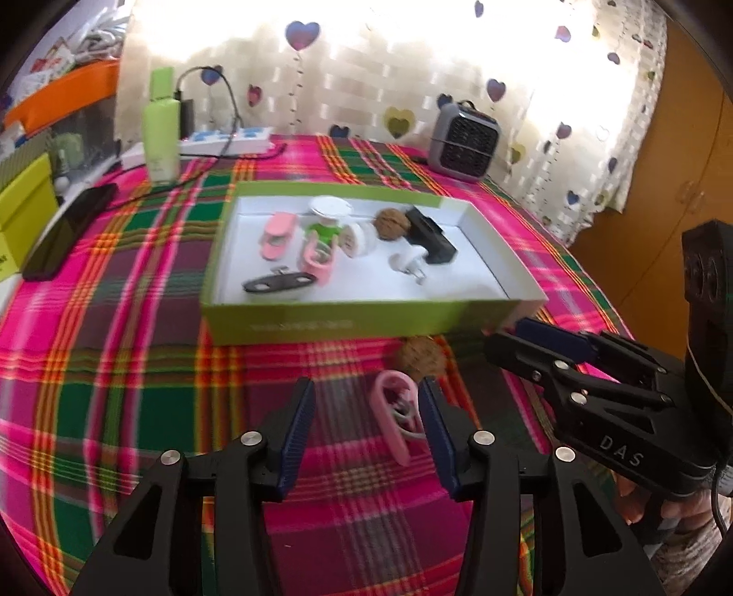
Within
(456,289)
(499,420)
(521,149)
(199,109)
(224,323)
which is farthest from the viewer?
(521,149)

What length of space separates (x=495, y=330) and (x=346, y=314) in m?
0.13

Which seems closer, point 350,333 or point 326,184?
point 350,333

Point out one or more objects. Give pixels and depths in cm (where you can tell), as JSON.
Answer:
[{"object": "black phone", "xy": [68, 231]}, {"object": "power strip", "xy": [228, 139], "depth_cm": 32.0}, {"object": "green bottle", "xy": [160, 128], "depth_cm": 20.3}, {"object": "green box", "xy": [358, 321], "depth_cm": 15.5}, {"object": "black block", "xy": [433, 239], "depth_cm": 23.4}, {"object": "walnut", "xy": [419, 360], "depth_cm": 14.8}]

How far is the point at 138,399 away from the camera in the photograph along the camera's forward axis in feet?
0.37

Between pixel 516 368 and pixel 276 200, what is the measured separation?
0.747ft

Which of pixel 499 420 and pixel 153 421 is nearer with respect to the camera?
pixel 153 421

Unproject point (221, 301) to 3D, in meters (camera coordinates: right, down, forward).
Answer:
(-0.093, -0.007, 0.165)

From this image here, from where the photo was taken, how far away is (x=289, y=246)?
0.22 m

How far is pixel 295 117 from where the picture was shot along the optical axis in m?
0.44

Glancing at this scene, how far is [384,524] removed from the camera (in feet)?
0.35

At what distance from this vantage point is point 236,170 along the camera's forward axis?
300mm

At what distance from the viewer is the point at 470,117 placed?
34.9 cm

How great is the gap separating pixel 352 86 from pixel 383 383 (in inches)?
21.68

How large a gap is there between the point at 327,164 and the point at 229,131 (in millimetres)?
184

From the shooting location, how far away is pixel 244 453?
0.220 ft

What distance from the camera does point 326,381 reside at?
15.1 cm

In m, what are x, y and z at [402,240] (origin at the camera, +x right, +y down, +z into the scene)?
(0.033, -0.066, 0.254)
